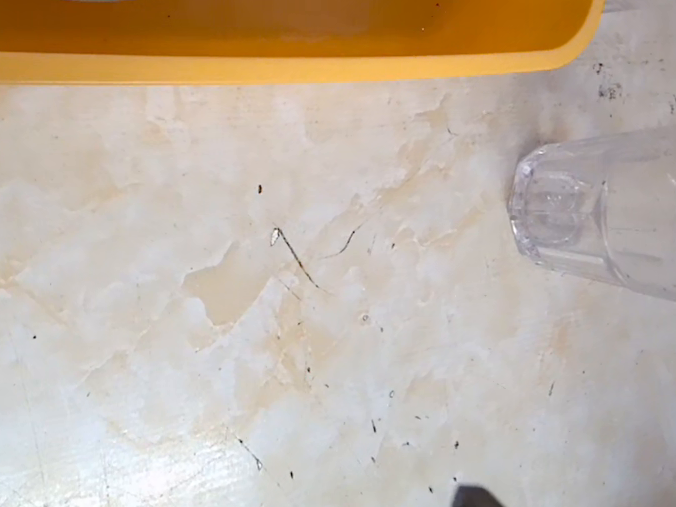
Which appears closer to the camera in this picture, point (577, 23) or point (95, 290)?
point (95, 290)

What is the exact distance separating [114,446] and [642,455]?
0.367 metres

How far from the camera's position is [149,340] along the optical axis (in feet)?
0.867

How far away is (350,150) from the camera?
32.7cm

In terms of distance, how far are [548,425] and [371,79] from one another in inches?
10.60

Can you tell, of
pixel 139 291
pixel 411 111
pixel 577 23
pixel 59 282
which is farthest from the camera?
pixel 411 111

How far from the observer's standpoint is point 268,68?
204 millimetres

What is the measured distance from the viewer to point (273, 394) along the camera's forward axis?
30.7 centimetres

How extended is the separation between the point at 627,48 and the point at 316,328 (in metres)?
0.296

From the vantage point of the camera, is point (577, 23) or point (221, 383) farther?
point (577, 23)

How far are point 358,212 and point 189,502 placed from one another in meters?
0.142

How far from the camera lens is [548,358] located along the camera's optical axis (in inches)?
17.10

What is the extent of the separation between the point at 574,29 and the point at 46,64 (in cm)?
23.8

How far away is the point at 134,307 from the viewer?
258mm

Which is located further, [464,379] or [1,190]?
[464,379]

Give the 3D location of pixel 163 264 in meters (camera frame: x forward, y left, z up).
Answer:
(0.266, 0.071, -0.004)

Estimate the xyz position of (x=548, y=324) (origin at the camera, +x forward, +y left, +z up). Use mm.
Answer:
(433, -114, -34)

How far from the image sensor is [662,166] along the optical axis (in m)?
0.338

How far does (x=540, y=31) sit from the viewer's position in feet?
1.054

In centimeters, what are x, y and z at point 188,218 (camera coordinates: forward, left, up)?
(27.1, 6.2, 1.4)

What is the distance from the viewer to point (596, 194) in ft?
1.176

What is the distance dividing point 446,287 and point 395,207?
0.053m

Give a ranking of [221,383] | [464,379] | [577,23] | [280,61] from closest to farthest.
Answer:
1. [280,61]
2. [221,383]
3. [577,23]
4. [464,379]
